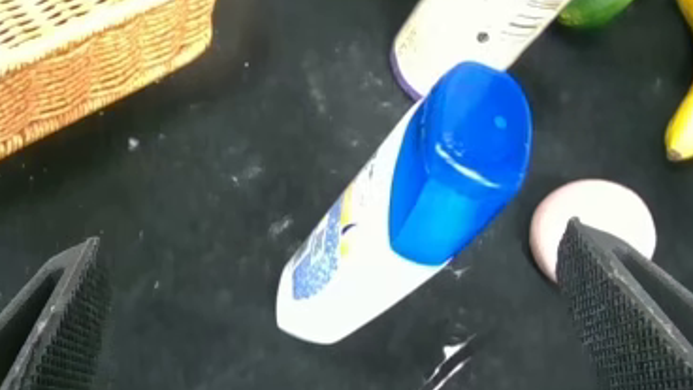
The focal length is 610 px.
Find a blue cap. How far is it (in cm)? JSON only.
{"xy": [466, 147], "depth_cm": 16.8}
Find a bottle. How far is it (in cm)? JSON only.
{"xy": [435, 185], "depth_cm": 17.1}
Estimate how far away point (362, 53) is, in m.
0.382
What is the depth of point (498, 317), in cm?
34.7
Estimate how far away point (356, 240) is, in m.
0.211
